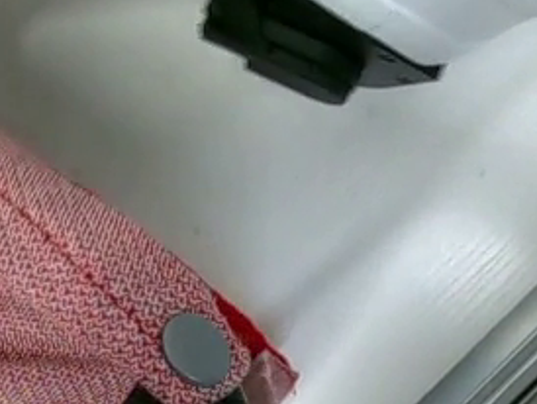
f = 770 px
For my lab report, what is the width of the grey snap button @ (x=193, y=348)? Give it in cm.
1.4cm

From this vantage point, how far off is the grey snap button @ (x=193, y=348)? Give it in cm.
12.6cm

